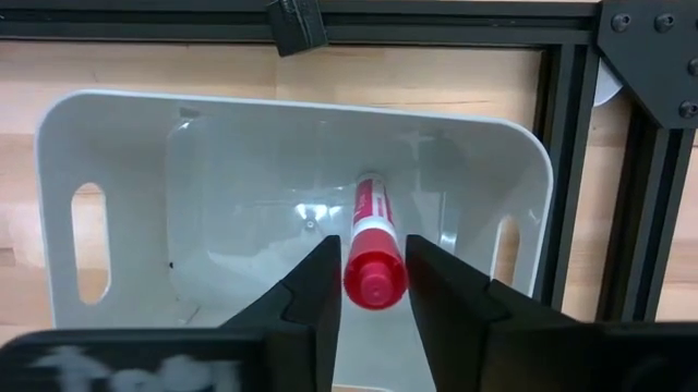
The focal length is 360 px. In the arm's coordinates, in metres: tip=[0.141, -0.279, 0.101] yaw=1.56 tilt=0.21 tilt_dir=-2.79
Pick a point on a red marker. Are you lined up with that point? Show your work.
Red marker: pixel (374, 272)
Where the gripper would land: (382, 254)
Error right in the image: about -0.003 m
Error up in the image: about 0.000 m
Image right, in the arm's axes = (cos(yaw), sin(yaw)) = (cos(1.56), sin(1.56)) = (0.011, 1.000)
Image up, in the arm's axes = (-sin(yaw), cos(yaw)) = (-1.000, 0.011)
Move = error right * image right + error up * image up = -0.003 * (0.011, 1.000) + 0.000 * (-1.000, 0.011) = (0.000, -0.003) m
Goal = tip + move = (0.141, -0.279) + (0.000, -0.003) = (0.141, -0.282) m
Distance to move = sqrt(0.000^2 + (-0.003)^2) = 0.003 m
Lined up (within 0.02 m)? 0.003 < 0.02, so yes
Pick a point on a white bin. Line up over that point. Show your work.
White bin: pixel (224, 173)
Where the gripper would land: (382, 254)
Error right in the image: about -0.094 m
Error up in the image: about 0.013 m
Image right, in the arm's axes = (cos(yaw), sin(yaw)) = (cos(1.56), sin(1.56)) = (0.011, 1.000)
Image up, in the arm's axes = (-sin(yaw), cos(yaw)) = (-1.000, 0.011)
Move = error right * image right + error up * image up = -0.094 * (0.011, 1.000) + 0.013 * (-1.000, 0.011) = (-0.014, -0.094) m
Goal = tip + move = (0.141, -0.279) + (-0.014, -0.094) = (0.127, -0.373) m
Distance to move = sqrt((-0.014)^2 + (-0.094)^2) = 0.095 m
Lined up before moving (within 0.02 m)? 0.095 >= 0.02, so no
